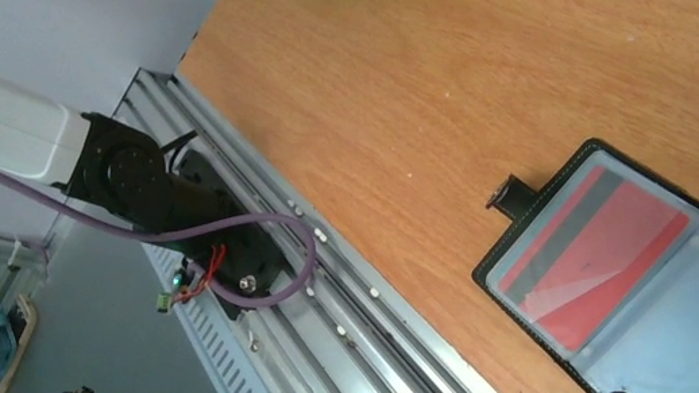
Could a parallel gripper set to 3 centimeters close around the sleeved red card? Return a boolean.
False

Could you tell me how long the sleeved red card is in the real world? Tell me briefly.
8.6 centimeters.

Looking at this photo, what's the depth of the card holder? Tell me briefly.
Its depth is about 24.9 centimeters.

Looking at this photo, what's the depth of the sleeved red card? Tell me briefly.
The camera is 26.5 centimeters from the sleeved red card.

